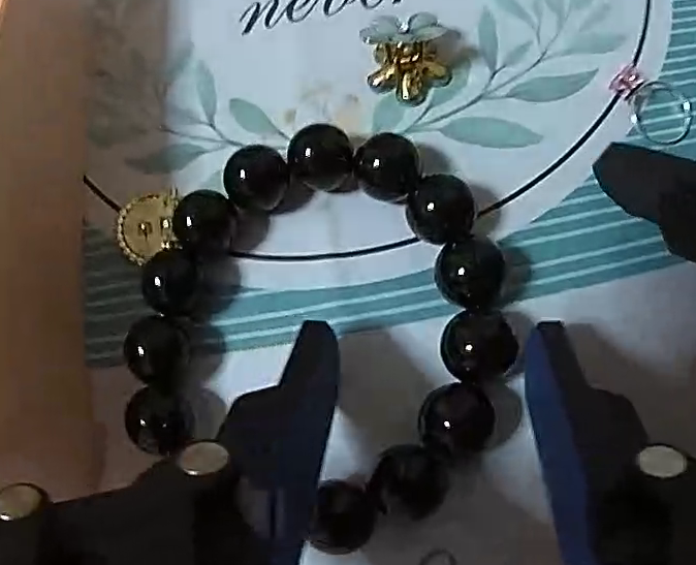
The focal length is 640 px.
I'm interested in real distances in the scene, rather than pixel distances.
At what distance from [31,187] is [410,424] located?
0.322 feet

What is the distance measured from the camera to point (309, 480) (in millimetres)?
97

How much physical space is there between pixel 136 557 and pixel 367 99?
0.390 feet

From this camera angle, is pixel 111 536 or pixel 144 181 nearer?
pixel 111 536

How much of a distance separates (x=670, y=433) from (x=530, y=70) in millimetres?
93

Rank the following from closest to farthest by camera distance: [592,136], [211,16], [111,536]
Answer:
[111,536], [592,136], [211,16]

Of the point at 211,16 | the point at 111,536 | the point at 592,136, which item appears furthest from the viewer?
the point at 211,16

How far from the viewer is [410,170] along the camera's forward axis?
0.444 feet

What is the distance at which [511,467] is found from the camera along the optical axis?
0.123 m

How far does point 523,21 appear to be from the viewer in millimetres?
152

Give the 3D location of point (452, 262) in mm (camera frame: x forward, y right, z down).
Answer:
(126, 21, -4)

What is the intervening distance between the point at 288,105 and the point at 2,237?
77mm

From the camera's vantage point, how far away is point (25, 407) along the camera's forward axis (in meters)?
0.114

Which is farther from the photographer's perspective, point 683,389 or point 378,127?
point 378,127

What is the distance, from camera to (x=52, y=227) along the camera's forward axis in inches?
5.48

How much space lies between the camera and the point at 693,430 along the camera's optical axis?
118 millimetres

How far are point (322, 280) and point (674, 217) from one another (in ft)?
0.246

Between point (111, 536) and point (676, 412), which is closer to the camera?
point (111, 536)

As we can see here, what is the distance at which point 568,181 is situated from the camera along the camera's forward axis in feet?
0.453

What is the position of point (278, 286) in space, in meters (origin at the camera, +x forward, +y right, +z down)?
(0.142, -0.016, 0.001)

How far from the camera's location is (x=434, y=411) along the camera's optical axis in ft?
0.394

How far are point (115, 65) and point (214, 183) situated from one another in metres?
0.055

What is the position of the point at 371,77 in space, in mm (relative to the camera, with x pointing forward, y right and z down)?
(152, 5, -50)
